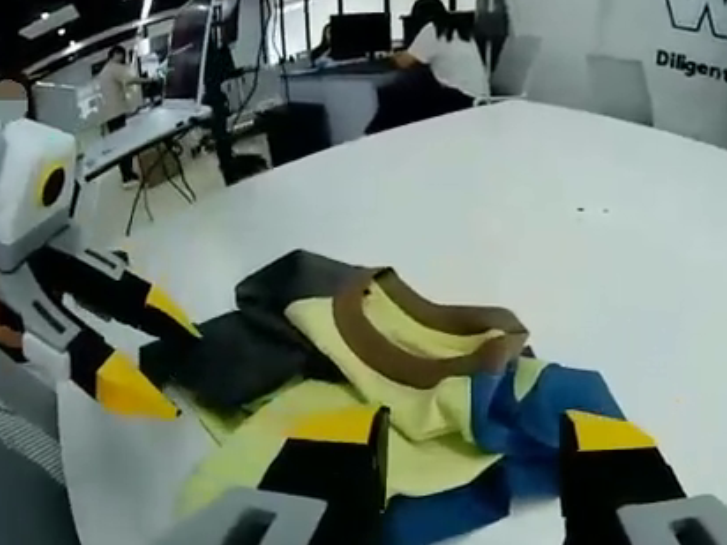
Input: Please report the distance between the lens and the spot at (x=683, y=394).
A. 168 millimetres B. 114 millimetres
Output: A
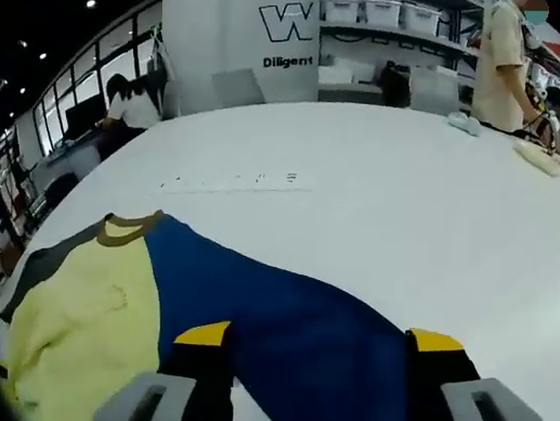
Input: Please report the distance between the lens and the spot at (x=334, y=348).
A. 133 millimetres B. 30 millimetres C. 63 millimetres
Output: A
